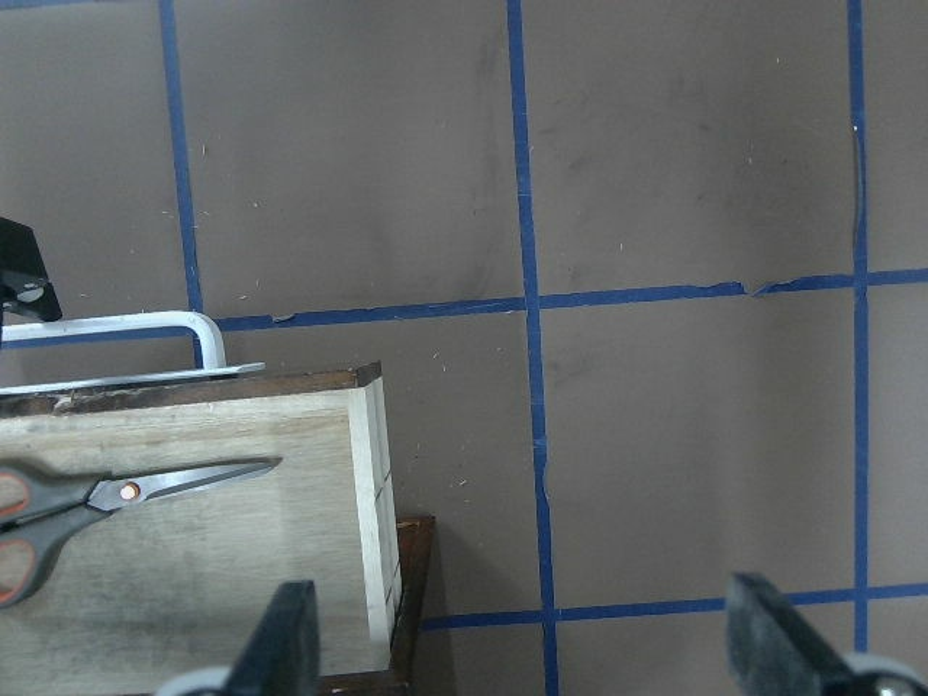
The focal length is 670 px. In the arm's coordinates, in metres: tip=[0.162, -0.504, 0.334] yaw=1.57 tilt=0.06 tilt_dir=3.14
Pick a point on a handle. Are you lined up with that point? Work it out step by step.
Handle: pixel (31, 547)
Going straight down, the gripper lands at: (487, 411)
Gap right in the picture ≈ -0.256 m
Gap up in the picture ≈ -0.052 m
Picture right, in the arm's axes = (cos(yaw), sin(yaw)) = (cos(1.57), sin(1.57)) = (0.001, 1.000)
Picture up, in the arm's axes = (-sin(yaw), cos(yaw)) = (-1.000, 0.001)
Move = gap right × picture right + gap up × picture up = -0.256 × (0.001, 1.000) + (-0.052) × (-1.000, 0.001) = (0.052, -0.256) m
Target = tip + move = (0.162, -0.504) + (0.052, -0.256) = (0.214, -0.760) m
Length of the move = √(0.052² + (-0.256)²) = 0.261 m
Lined up (within 0.02 m)? 0.261 ≥ 0.02, so no
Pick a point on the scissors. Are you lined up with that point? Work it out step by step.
Scissors: pixel (50, 508)
Going straight down, the gripper lands at: (487, 411)
Gap right in the picture ≈ -0.243 m
Gap up in the picture ≈ -0.031 m
Picture right, in the arm's axes = (cos(yaw), sin(yaw)) = (cos(1.57), sin(1.57)) = (0.001, 1.000)
Picture up, in the arm's axes = (-sin(yaw), cos(yaw)) = (-1.000, 0.001)
Move = gap right × picture right + gap up × picture up = -0.243 × (0.001, 1.000) + (-0.031) × (-1.000, 0.001) = (0.031, -0.243) m
Target = tip + move = (0.162, -0.504) + (0.031, -0.243) = (0.193, -0.747) m
Length of the move = √(0.031² + (-0.243)²) = 0.245 m
Lined up (within 0.02 m)? 0.245 ≥ 0.02, so no
